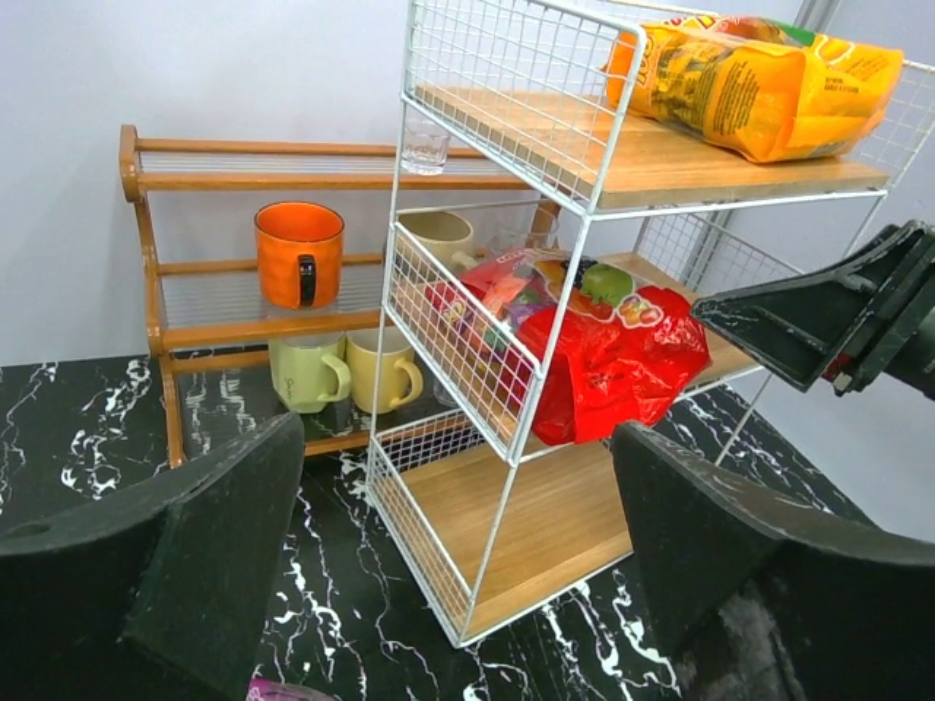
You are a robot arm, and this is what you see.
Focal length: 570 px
Viewing the camera frame correctly, on which side of the gripper is the orange mug, right or left?
Answer: left
Moving the orange mug the greatest distance sideways to touch a side border, which border, left or right, would it touch?
Answer: right
From the viewpoint of someone looking out from the camera, is the red bag seen at (631, 349) on their left or right?
Answer: right
